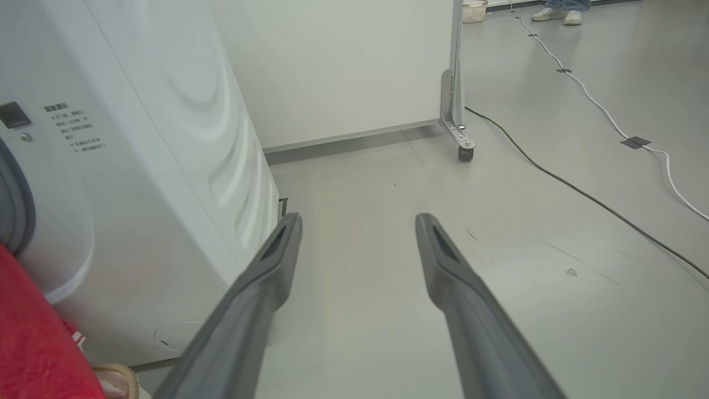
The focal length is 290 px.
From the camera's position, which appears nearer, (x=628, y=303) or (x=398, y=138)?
(x=628, y=303)

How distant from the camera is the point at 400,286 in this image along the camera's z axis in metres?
0.61

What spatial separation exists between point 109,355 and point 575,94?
1.69 m

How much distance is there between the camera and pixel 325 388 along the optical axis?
47.1cm

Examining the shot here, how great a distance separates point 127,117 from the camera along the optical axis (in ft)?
0.89

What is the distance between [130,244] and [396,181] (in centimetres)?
71.0

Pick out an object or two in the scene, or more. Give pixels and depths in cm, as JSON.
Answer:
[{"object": "machine", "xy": [146, 160], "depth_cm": 28.8}, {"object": "wheeled white partition", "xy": [457, 70], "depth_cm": 90.9}]

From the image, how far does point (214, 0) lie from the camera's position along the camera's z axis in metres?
0.72

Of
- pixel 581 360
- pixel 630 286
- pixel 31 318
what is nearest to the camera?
pixel 31 318

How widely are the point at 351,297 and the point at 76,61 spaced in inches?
21.29

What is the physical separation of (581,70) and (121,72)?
5.900ft

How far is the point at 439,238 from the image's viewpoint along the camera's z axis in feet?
0.33

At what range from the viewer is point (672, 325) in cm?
45.9

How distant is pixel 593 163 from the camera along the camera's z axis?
33.11 inches

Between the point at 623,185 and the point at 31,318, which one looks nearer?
the point at 31,318

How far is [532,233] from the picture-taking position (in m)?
0.68

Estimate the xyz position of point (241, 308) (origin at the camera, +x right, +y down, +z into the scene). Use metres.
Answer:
(-0.028, 0.027, 0.070)

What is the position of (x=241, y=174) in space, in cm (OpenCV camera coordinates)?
(-22.2, -4.9, 57.1)
